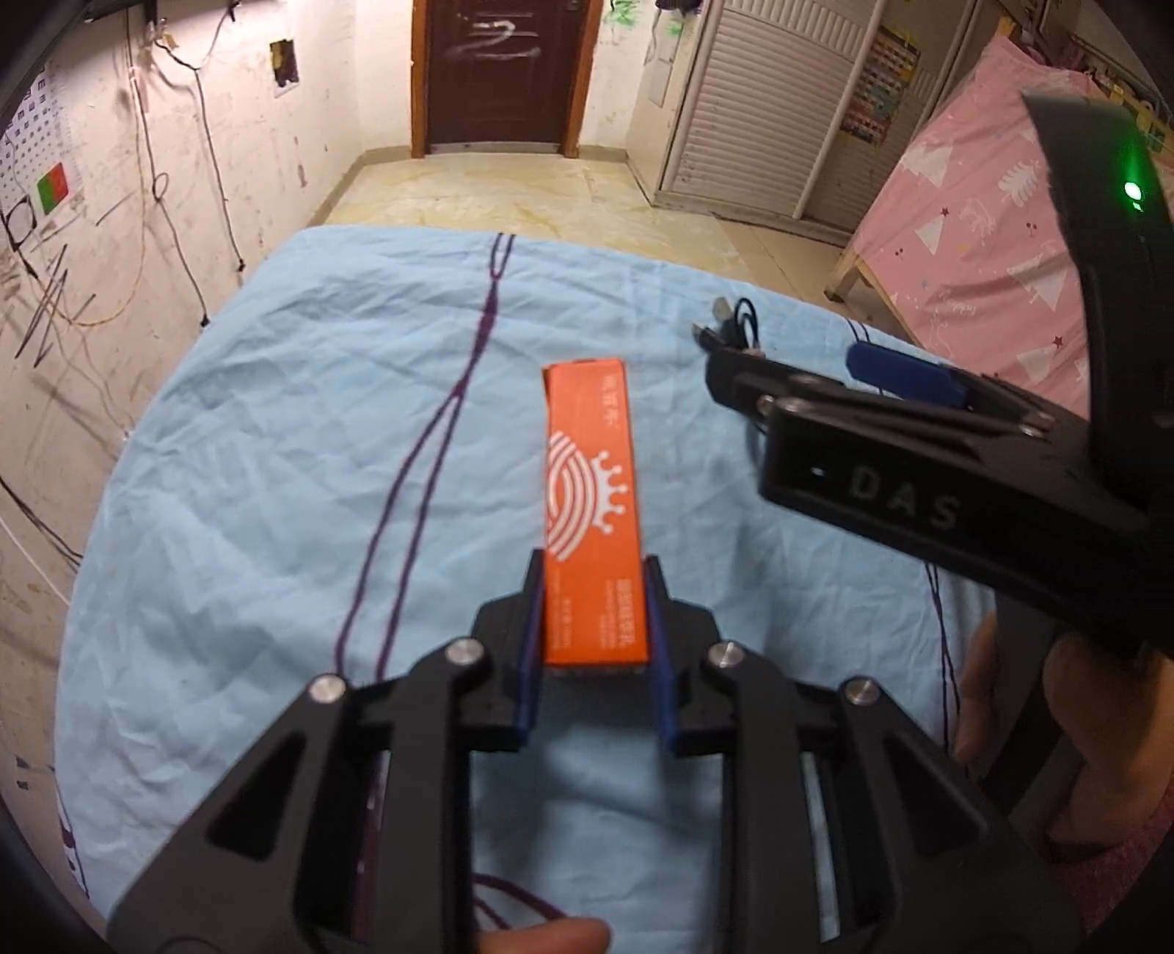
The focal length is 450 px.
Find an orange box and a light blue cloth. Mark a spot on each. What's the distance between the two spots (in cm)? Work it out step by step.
Orange box: pixel (596, 624), depth ≈ 9.7 cm
Light blue cloth: pixel (246, 492), depth ≈ 11.9 cm
Gap across the image ≈ 12.0 cm
Depth gap = 11.9 - 9.7 = 2.2 cm
Total distance = √(gap across the image² + depth gap²) = √(12.0² + 2.2²) = 12.2 cm
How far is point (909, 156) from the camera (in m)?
1.057
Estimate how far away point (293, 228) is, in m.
1.230
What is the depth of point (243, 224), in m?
0.883
